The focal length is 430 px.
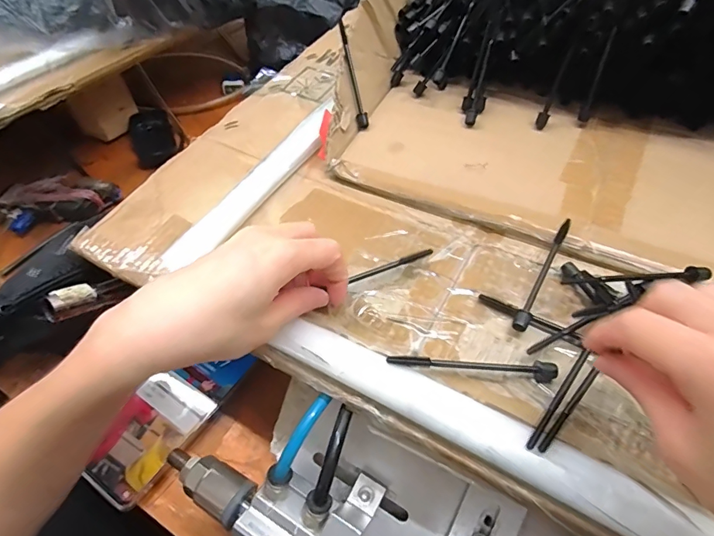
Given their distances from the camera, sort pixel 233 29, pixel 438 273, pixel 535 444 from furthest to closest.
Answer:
pixel 233 29 → pixel 438 273 → pixel 535 444

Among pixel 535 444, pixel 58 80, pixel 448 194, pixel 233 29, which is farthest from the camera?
pixel 233 29

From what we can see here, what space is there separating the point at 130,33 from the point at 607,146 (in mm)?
539

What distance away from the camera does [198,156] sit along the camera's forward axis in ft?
1.346

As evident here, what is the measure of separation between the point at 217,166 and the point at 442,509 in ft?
1.089

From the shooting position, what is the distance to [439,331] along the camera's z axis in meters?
0.283

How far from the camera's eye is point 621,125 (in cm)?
37.9

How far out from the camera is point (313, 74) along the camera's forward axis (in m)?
0.484

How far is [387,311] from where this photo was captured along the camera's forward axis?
0.294 meters

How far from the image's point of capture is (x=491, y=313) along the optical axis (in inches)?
11.41

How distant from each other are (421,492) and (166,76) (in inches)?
31.85

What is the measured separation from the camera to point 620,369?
20.3 centimetres

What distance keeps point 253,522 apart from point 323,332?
11.5 cm

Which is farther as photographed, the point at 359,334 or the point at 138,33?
the point at 138,33

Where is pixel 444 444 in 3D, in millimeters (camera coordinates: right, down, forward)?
(48, 97, 238)

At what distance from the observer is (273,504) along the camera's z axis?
0.835 feet

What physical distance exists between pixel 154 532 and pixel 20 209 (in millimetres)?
404

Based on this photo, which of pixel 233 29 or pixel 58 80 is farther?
pixel 233 29

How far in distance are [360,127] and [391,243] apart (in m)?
0.136

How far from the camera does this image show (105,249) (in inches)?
13.45

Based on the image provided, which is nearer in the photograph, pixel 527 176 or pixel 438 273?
pixel 438 273

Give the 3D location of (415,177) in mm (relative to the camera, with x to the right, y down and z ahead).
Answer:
(49, -76, 363)

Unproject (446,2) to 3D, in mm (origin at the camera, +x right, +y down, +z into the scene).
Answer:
(80, -237, 387)
